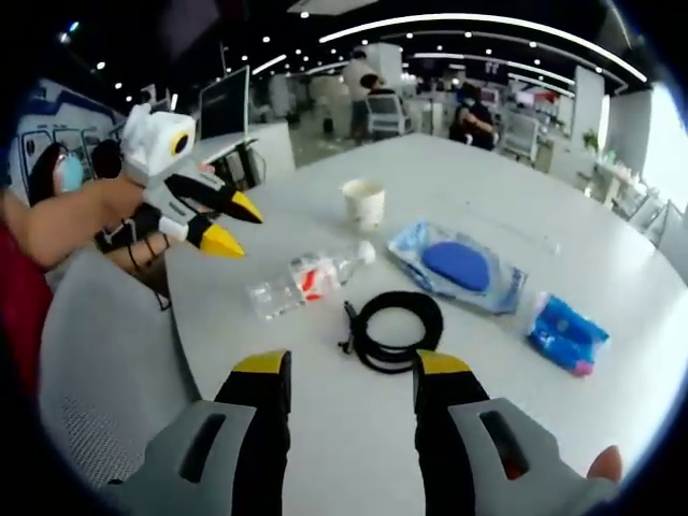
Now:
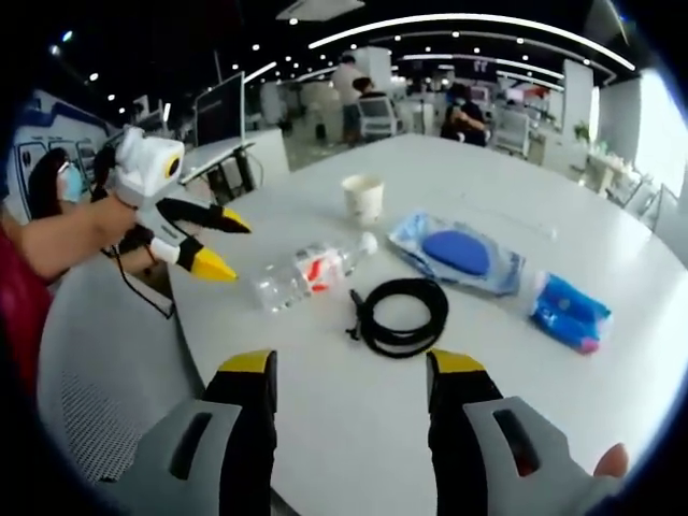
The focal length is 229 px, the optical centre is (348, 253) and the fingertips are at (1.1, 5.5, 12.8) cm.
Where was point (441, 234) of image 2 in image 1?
[442, 246]
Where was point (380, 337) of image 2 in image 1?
[372, 352]
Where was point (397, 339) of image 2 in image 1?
[389, 355]
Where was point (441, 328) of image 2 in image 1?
[435, 345]
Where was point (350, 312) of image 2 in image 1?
[344, 324]
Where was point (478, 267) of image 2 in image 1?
[478, 282]
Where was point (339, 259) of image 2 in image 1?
[334, 269]
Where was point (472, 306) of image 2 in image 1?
[468, 324]
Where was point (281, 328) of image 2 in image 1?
[275, 336]
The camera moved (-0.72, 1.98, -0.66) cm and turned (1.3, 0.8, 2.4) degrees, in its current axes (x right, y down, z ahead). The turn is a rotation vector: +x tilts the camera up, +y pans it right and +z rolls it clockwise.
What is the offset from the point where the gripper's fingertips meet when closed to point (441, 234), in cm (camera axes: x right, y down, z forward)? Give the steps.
Same point in image 1: (442, 246)
Lens distortion: small
Without the rotation = (442, 246) rotated by (-1.3, -0.8, -2.4) degrees = (438, 247)
Parallax in y = 247 - 234 = 13 px
Pixels from centre = 247 - 253 = -6 px
Depth = (focal length * move down - pixels from centre * move ahead) / parallax = (229 * 1.98 - (-6) * (-0.66)) / 13 = (453.42 - 3.96) / 13 = 449.46 / 13 = 34.6 cm
Right of the camera ~ 14.9 cm
Down from the camera ~ -3.0 cm
Offset = (right, down, depth) - fingertips = (14.9, -3.0, 34.6) - (1.1, 5.5, 12.8) = (13.8, -8.5, 21.8) cm
Between the fingers? no
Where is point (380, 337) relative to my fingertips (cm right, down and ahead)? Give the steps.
Same point in image 1: (372, 352)
Lens distortion: too large to triangulate
Estimated depth ~ 23.0 cm
Right of the camera ~ 3.3 cm
Down from the camera ~ 8.9 cm
Offset = (right, down, depth) - fingertips = (3.3, 8.9, 23.0) - (1.1, 5.5, 12.8) = (2.2, 3.4, 10.2) cm
Between the fingers? no
